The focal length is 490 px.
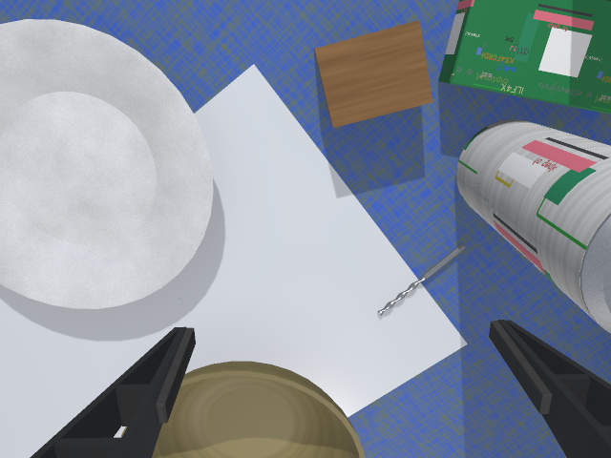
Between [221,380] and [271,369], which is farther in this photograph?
[221,380]

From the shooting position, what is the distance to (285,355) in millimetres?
303

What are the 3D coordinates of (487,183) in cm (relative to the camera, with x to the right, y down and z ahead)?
(8.1, -2.0, 21.7)

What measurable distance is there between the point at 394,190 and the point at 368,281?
57 millimetres

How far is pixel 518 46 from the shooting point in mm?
222

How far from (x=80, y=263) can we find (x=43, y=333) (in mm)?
62

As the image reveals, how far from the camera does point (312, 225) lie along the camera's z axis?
10.82 inches

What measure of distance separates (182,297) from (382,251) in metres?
0.12

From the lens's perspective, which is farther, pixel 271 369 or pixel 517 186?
pixel 271 369

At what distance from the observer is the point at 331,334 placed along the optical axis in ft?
0.98

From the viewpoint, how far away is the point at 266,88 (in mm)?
250

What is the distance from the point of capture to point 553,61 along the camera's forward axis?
224 mm

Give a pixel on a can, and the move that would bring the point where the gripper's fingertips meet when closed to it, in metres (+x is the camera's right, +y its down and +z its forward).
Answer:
(546, 203), offset (0.072, -0.037, 0.031)

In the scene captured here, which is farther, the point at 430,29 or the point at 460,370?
the point at 460,370

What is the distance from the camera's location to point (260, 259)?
28.2 cm

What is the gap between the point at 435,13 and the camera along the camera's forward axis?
0.782 ft

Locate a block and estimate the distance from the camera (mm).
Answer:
[374, 73], 224 mm

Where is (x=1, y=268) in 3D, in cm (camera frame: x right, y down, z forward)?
(-16.5, 2.2, 26.6)

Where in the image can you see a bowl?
[254, 416]

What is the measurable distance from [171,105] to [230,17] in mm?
52

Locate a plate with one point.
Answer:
(94, 169)

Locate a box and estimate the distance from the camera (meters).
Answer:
(534, 51), 0.223 meters
